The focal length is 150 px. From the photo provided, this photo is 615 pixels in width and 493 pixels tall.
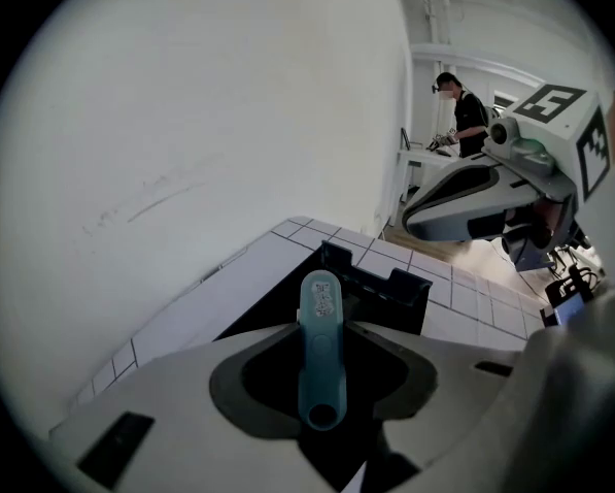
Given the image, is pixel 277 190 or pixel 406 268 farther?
pixel 277 190

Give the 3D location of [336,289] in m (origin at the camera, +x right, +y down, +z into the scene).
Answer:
(0.020, 0.030, 0.105)

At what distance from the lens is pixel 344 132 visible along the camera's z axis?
39.7 cm

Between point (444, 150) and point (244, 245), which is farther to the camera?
point (444, 150)

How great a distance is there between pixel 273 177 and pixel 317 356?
0.917ft

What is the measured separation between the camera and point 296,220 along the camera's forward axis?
0.33 meters

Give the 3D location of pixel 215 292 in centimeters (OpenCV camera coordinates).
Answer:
(-12.8, 6.3, 19.7)

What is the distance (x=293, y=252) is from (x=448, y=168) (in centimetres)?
22.8

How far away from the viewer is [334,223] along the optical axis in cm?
51.4

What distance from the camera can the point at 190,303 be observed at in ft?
0.60

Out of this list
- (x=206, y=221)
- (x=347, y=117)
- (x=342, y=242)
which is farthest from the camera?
(x=347, y=117)

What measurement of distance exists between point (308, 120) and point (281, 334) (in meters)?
0.38

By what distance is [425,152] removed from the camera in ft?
3.43

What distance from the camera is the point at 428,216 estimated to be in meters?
0.10

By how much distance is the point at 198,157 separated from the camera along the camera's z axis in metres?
0.17

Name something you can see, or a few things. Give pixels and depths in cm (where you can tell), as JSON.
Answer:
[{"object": "person", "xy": [467, 105]}, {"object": "knife", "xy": [321, 348], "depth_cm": 8.8}, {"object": "black box", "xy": [383, 293], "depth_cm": 16.3}]

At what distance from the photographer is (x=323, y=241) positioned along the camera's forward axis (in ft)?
0.60

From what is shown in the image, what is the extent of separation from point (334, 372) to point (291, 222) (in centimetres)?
28.3
